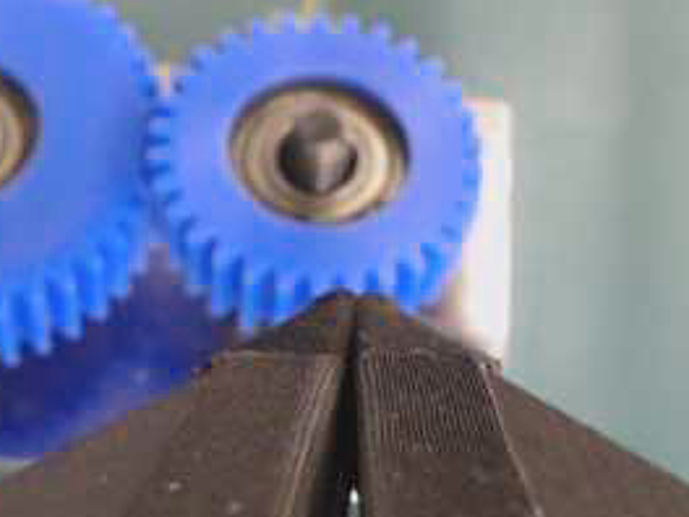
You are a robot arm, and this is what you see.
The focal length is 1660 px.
How far does the spot at x=35, y=155 lie from the point of view of this shot?
about 12.1 inches

Estimate the distance that separates the spot at x=139, y=35 and the spot at x=150, y=97.
about 3.6 inches

Estimate the distance that separates the spot at x=129, y=332 and the spot at x=369, y=246.
about 2.8 inches

